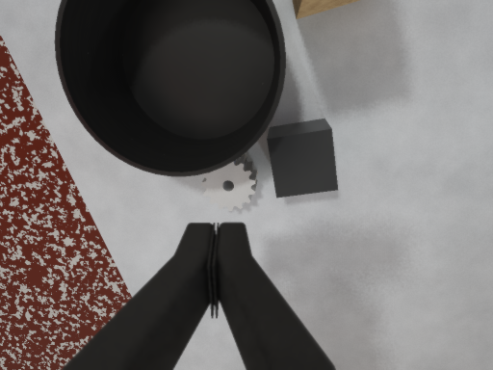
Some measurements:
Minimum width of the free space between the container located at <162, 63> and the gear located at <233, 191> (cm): 0.8
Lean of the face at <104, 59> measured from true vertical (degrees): 5
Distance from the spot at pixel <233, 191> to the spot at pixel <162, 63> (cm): 9.2
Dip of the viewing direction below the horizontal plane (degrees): 69
